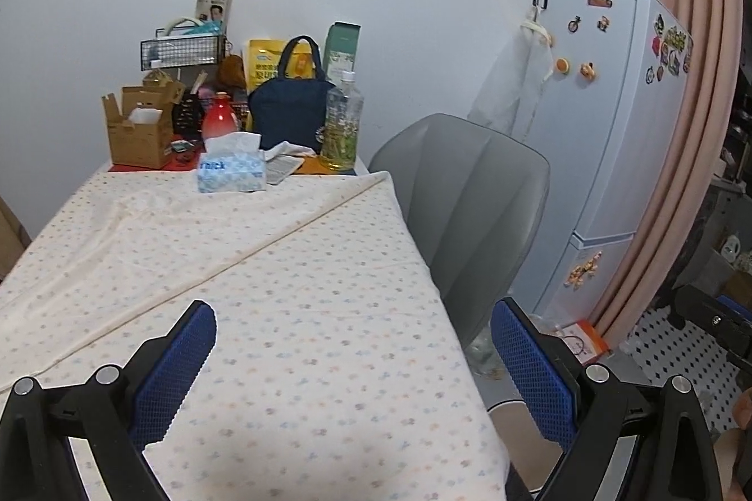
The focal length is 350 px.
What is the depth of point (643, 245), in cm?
107.4
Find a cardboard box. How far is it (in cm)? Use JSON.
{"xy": [138, 126], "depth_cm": 66.8}
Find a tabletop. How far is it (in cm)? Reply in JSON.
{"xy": [294, 295], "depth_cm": 44.6}
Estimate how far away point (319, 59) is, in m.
0.904
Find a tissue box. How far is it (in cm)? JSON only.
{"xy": [231, 171], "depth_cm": 63.2}
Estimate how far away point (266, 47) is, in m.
0.899
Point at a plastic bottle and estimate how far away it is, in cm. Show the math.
Position in the image: (342, 120)
Edges: (326, 119), (359, 124)
Size in pixels = √((359 − 326)² + (124 − 119)²) = 33 px
Actual size ≈ 7.9 cm
Distance from the camera = focal length × actual size / size in pixels = 350 × 7.9 / 33 = 83.8 cm
